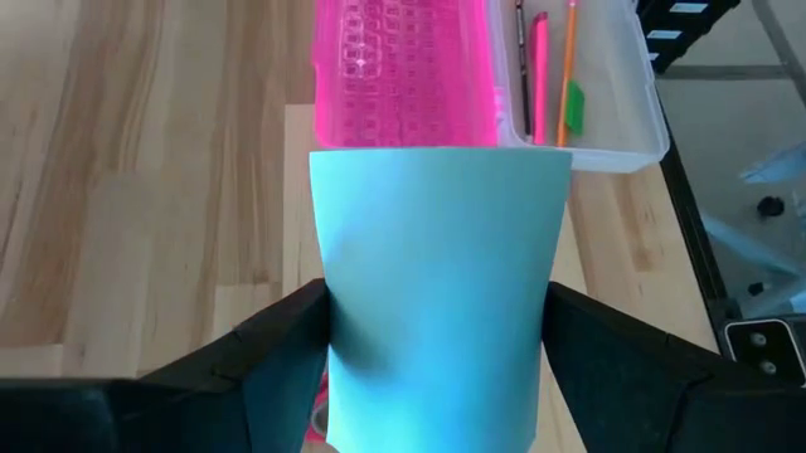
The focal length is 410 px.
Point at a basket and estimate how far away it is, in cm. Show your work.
Position in the image: (397, 76)
Edge pixels: (315, 74), (491, 71)
Size in the image = √((491 − 315)² + (74 − 71)²) = 176 px
True size ≈ 14.4 cm
Depth = focal length × true size / size in the image = 410 × 14.4 / 176 = 33.5 cm
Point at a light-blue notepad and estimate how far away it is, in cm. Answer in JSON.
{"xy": [433, 290], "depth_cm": 8.3}
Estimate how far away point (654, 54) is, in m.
0.593
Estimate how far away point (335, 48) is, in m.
0.349
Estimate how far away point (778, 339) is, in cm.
27.2
